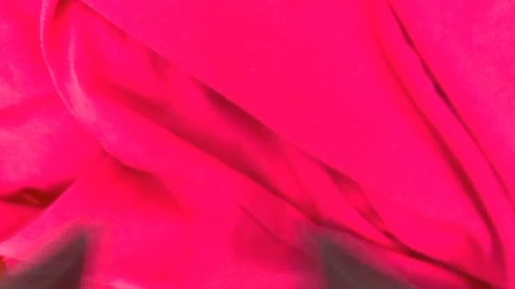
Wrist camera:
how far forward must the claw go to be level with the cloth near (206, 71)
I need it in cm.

4.7

